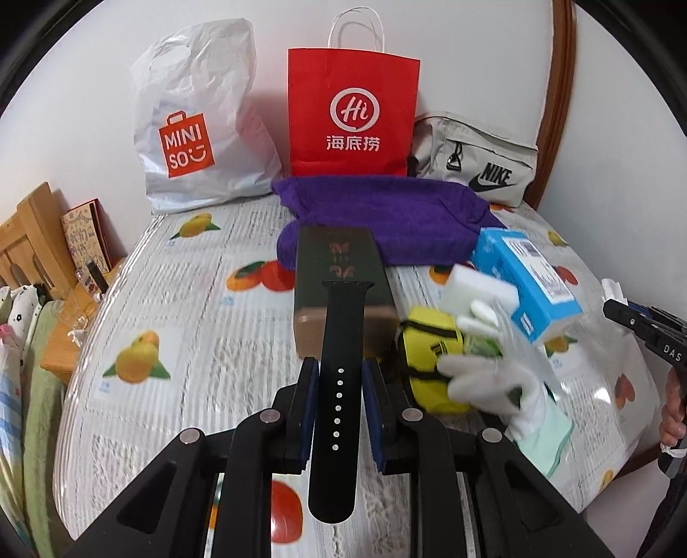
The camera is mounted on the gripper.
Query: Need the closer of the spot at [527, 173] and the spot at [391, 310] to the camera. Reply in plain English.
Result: Between the spot at [527, 173] and the spot at [391, 310], the lens is nearest to the spot at [391, 310].
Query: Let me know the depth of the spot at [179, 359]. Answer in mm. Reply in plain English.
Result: The distance from the camera to the spot at [179, 359] is 215 millimeters.
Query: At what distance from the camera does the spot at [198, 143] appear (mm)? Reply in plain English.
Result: The depth of the spot at [198, 143] is 299 millimeters.
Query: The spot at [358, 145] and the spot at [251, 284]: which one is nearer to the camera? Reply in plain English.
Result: Of the spot at [358, 145] and the spot at [251, 284], the camera is closer to the spot at [251, 284].
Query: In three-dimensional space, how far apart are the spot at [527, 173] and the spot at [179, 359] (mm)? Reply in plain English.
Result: The distance from the spot at [527, 173] to the spot at [179, 359] is 750 millimeters.
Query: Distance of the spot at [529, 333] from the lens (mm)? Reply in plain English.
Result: In this image, the depth of the spot at [529, 333] is roughly 241 millimeters.
